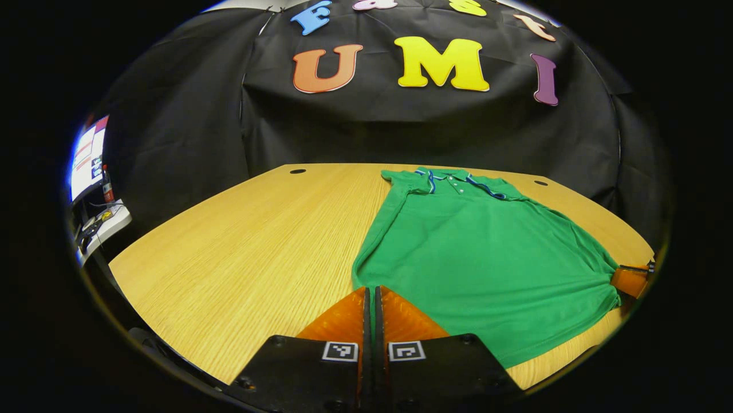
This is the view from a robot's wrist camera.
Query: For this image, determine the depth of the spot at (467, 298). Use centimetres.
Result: 12.5 cm
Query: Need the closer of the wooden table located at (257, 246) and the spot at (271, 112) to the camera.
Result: the wooden table located at (257, 246)
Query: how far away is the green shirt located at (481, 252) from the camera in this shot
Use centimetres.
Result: 17.4 cm
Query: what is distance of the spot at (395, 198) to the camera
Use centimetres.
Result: 29.8 cm
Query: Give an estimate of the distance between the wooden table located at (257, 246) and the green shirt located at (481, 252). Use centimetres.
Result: 26.2 cm
